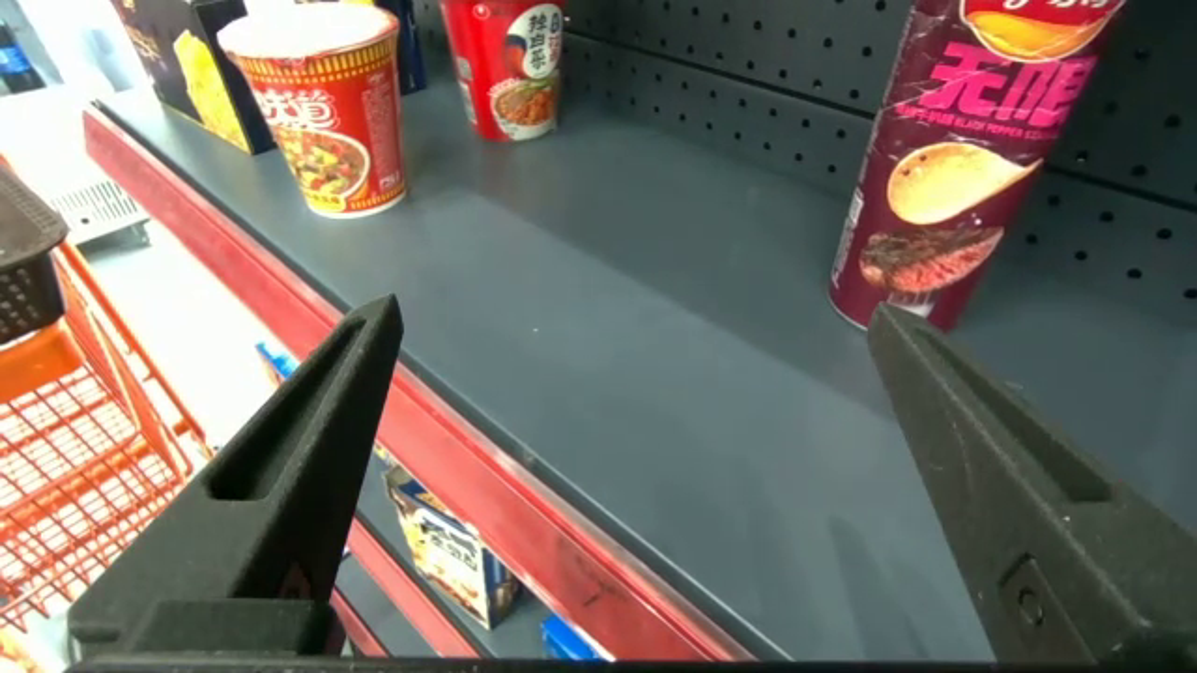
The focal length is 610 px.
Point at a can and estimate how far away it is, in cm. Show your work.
Pixel: (505, 30)
Edges: (457, 71), (558, 71)
Apparent size = 558 - 457 = 101 px
Physical size ~ 7.2 cm
Distance = focal length * physical size / apparent size = 610 * 7.2 / 101 = 43.5 cm
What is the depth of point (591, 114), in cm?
50.3
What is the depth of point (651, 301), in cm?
32.6
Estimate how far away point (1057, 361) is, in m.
0.295
